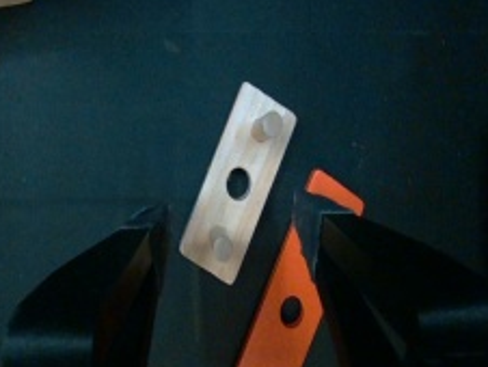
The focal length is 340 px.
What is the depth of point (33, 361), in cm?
7.1
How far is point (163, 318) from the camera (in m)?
0.18
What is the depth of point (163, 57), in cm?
18.4
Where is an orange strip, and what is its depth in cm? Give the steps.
Location: (275, 352)
Opposite edges: (251, 327), (307, 349)
Apparent span = √((307 − 251)² + (349 − 327)²) = 60 px
True span ≈ 3.3 cm
Depth = focal length × true span / apparent span = 340 × 3.3 / 60 = 18.7 cm
